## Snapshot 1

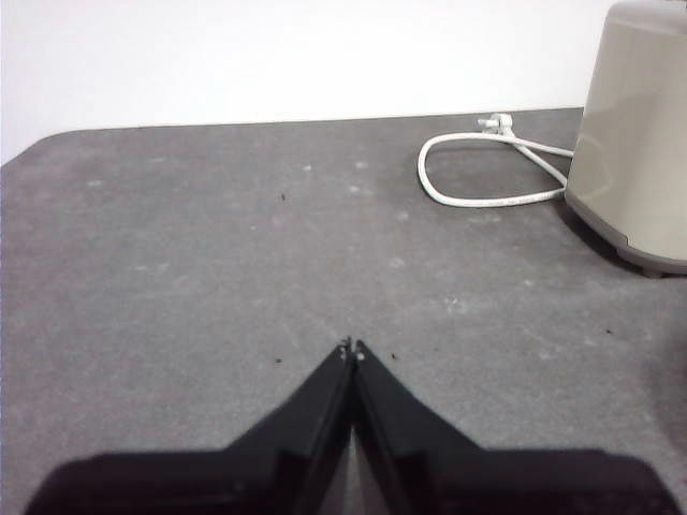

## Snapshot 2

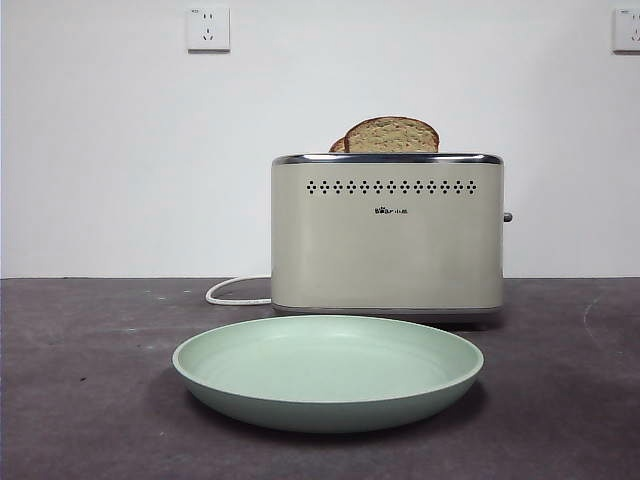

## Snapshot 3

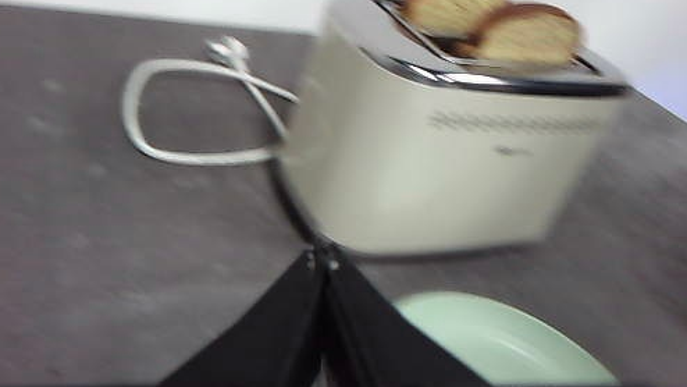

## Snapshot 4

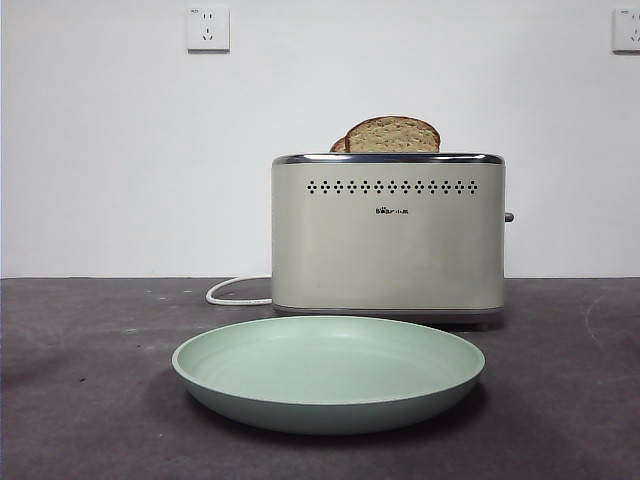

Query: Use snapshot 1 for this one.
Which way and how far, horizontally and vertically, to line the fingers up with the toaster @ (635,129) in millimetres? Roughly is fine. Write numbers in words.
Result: Right: two hundred three millimetres; up: thirty-six millimetres
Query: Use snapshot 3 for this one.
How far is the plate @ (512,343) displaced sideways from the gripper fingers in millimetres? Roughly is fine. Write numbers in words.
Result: Right: one hundred thirty-nine millimetres
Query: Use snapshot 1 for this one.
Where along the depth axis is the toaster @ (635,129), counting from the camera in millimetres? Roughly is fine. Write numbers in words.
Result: Three hundred forty-nine millimetres
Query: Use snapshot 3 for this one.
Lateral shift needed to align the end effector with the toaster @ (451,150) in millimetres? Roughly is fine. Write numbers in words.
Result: Right: ninety-three millimetres
